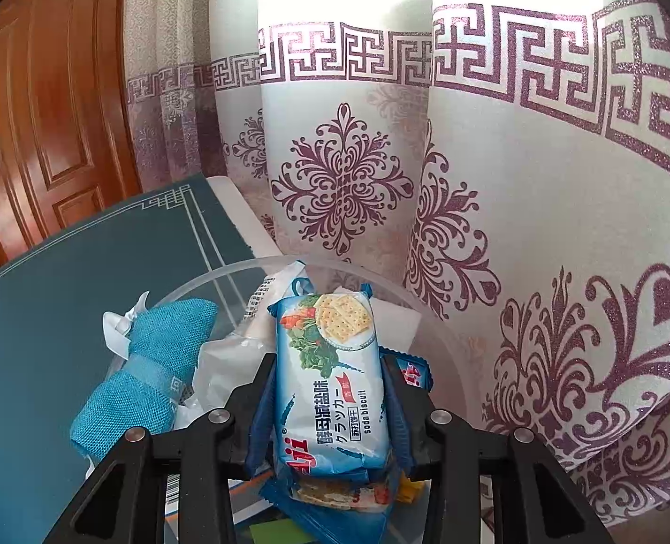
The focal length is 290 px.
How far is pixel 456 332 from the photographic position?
172 mm

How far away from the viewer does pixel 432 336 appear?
17.6cm

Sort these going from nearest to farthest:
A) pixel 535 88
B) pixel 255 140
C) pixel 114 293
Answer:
pixel 535 88, pixel 114 293, pixel 255 140

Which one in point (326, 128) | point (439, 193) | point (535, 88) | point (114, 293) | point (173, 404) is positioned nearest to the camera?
point (535, 88)

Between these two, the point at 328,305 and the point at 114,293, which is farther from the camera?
the point at 114,293

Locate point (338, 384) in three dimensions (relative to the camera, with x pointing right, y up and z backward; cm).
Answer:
(0.2, -4.0, -9.7)

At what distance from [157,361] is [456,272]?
168mm

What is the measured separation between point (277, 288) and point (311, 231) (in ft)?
0.342

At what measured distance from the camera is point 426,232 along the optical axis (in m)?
0.169

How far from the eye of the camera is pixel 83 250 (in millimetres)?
285

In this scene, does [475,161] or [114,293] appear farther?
[114,293]

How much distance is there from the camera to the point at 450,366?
0.158 metres

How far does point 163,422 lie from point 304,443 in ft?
0.231

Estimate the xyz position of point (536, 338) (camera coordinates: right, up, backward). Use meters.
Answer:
(0.081, -0.025, -0.092)

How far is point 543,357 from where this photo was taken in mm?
84

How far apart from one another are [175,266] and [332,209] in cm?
17.0

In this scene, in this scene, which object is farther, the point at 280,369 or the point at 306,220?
the point at 306,220

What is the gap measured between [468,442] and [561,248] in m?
0.075

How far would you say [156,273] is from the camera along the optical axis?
25.8cm

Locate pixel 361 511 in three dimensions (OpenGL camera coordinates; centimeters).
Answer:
(1.1, -9.0, -8.1)

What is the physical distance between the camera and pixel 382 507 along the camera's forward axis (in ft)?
0.266

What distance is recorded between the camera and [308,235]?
0.263 m

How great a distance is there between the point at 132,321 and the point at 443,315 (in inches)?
7.73
